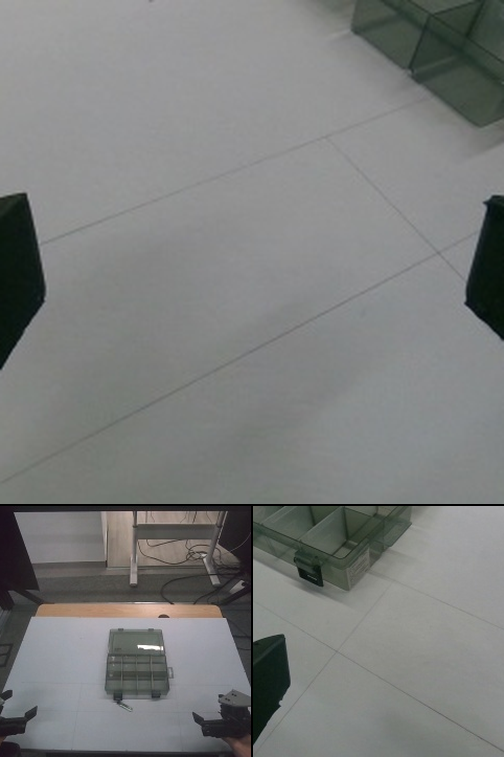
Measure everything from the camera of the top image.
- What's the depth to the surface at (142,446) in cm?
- Depth: 16.2 cm.
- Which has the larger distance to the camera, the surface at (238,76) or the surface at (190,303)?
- The more distant is the surface at (238,76).
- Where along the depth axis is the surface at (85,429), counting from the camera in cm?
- Close to 16.3 cm.
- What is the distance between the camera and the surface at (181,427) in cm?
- Somewhere near 16.7 cm.
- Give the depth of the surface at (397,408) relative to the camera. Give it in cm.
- The camera is 17.9 cm from the surface at (397,408).
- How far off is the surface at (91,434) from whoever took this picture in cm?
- I'd estimate 16.3 cm.
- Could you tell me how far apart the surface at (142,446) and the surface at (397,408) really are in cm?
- I'd say 9.8 cm.
